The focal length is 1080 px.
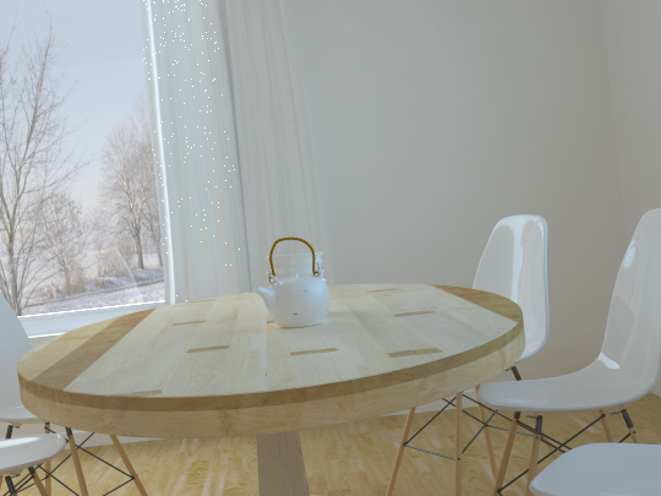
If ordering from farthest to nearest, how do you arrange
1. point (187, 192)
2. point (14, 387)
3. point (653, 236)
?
point (187, 192) → point (14, 387) → point (653, 236)

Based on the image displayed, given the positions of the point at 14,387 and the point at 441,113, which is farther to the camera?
the point at 441,113

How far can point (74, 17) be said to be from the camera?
5071 mm

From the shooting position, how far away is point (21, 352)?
140 inches

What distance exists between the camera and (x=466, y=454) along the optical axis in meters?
4.22

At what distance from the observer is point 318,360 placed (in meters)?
1.95

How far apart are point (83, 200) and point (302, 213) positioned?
41.6 inches

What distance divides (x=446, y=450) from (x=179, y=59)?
2101 mm

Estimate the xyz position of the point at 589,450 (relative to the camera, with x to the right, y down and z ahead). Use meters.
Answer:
(0.50, 0.39, 2.17)

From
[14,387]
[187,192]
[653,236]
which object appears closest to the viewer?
[653,236]

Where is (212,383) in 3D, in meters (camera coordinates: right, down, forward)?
(-0.20, 0.23, 1.80)

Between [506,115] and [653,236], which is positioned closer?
[653,236]

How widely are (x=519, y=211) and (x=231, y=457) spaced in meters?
1.76

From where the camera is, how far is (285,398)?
1.68m

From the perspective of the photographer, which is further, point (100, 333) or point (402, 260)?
point (402, 260)

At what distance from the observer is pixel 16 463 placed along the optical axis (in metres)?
2.61

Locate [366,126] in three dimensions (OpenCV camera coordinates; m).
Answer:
(0.17, -0.56, 5.08)

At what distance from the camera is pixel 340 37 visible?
5058 millimetres

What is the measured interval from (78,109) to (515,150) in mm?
2062

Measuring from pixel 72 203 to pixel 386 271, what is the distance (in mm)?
1522

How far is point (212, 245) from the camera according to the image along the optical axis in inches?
194

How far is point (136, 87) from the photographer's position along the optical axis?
5099 millimetres

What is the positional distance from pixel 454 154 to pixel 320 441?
147 cm
